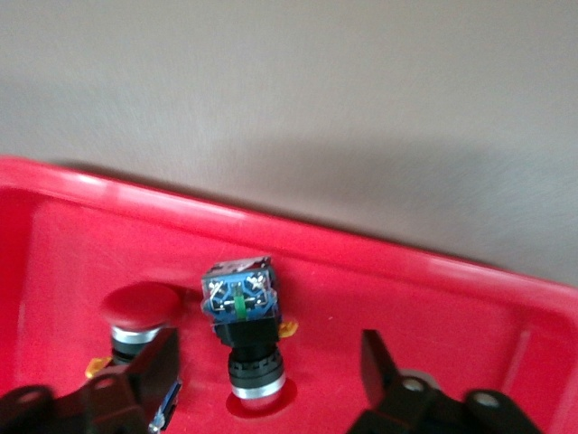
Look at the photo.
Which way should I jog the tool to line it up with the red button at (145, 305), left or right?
Left
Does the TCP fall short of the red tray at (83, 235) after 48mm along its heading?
Nope
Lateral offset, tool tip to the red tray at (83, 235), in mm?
Left: 104mm
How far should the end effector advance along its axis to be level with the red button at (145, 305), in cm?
1.2cm
